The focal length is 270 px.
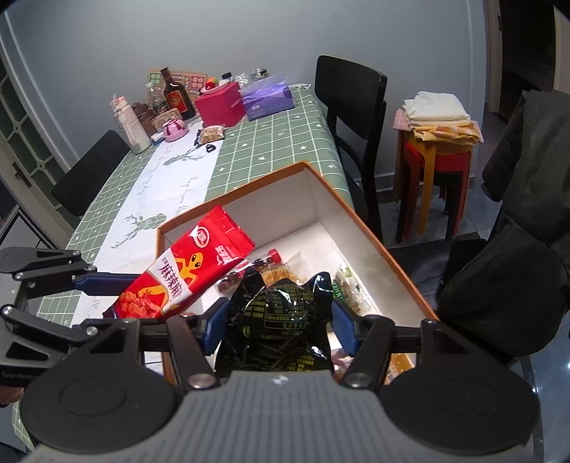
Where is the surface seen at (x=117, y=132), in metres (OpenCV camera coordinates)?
(-0.791, -0.516, 1.029)

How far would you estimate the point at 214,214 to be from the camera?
18.6 cm

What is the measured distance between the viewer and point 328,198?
0.309 metres

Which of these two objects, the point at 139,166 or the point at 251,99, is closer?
the point at 251,99

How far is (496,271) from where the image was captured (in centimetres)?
38.2

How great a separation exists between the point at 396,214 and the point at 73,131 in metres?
1.765

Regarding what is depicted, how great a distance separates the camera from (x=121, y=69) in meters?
0.818

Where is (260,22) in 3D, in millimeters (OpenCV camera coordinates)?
(-78, -812, 749)

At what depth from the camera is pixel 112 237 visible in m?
0.565

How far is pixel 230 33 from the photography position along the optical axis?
0.776 meters

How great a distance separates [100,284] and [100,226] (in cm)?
59.8

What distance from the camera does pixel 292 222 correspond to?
0.398 meters

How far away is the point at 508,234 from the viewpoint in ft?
1.163

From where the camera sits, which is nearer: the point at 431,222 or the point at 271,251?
the point at 271,251

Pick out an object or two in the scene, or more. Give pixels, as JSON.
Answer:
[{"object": "orange box", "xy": [354, 238]}]

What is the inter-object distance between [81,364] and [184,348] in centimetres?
3.3

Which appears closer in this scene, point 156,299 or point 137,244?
point 156,299

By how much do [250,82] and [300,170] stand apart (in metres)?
0.724
